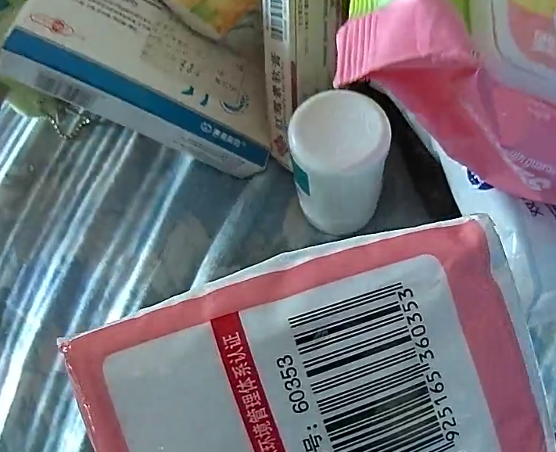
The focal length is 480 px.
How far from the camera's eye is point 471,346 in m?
0.083

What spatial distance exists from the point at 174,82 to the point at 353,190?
4.03 inches

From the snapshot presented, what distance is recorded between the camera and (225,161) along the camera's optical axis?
256 mm

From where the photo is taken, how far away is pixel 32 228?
0.909 feet

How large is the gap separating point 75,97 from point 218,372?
0.603 feet

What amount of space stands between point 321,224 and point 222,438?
0.173 m

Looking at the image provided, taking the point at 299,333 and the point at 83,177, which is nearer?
the point at 299,333

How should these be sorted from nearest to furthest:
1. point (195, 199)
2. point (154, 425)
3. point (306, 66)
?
point (154, 425), point (306, 66), point (195, 199)

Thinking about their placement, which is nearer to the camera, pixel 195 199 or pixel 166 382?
pixel 166 382

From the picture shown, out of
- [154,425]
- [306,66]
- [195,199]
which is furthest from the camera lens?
[195,199]

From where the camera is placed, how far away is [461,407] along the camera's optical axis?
0.264 feet

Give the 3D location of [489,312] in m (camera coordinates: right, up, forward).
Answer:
(0.041, -0.016, 0.085)

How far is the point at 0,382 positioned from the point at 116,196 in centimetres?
13.2

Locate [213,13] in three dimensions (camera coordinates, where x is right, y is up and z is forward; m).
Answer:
(-0.037, 0.111, 0.233)

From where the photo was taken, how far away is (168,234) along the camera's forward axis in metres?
0.261

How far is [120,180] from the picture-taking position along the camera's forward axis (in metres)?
0.280

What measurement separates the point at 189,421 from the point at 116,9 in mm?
210

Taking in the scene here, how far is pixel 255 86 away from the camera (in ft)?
0.834

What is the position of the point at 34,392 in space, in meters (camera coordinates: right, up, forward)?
(-0.143, -0.088, 0.237)

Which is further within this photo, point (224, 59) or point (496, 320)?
point (224, 59)

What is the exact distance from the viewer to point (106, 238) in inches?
10.46

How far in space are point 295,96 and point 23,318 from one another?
200 millimetres

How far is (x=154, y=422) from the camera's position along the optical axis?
0.255 feet
